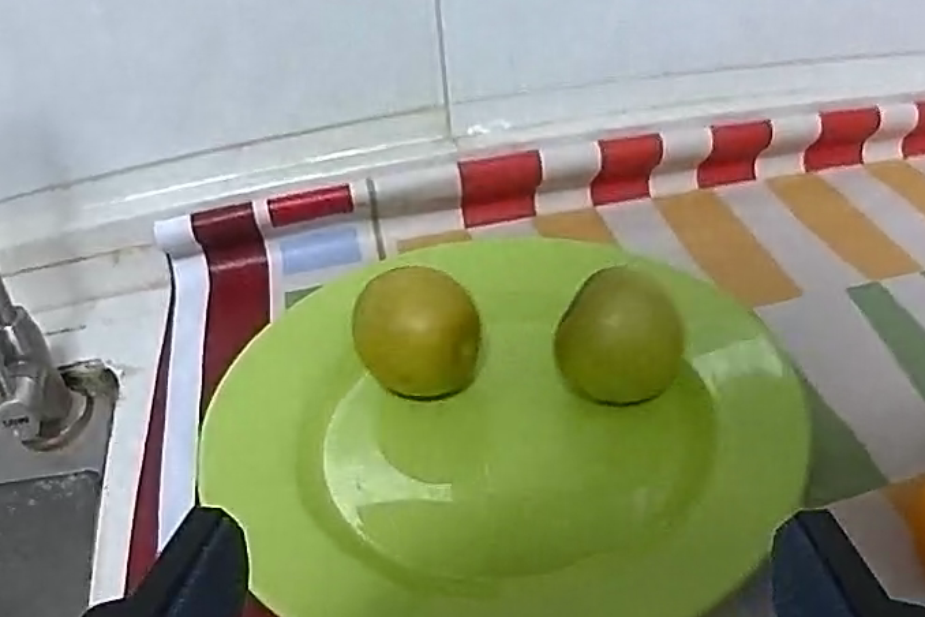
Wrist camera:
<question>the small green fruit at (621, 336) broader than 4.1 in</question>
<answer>no</answer>
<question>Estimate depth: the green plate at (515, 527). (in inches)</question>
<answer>10.7</answer>
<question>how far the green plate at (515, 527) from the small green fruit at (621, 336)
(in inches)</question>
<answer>3.0</answer>
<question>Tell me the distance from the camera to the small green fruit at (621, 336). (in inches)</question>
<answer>11.5</answer>
